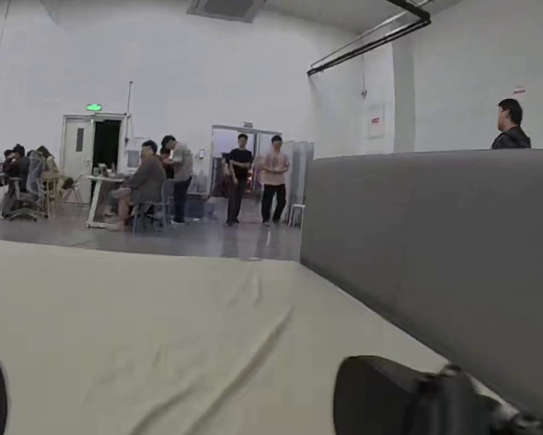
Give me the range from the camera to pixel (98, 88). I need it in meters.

6.004 meters

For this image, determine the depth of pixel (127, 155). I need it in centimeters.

636.9 centimeters

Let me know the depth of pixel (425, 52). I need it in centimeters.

703.3 centimeters

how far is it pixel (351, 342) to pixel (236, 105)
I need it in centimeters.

723.8 centimeters

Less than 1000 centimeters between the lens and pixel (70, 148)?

yes

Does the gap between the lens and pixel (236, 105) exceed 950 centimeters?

no

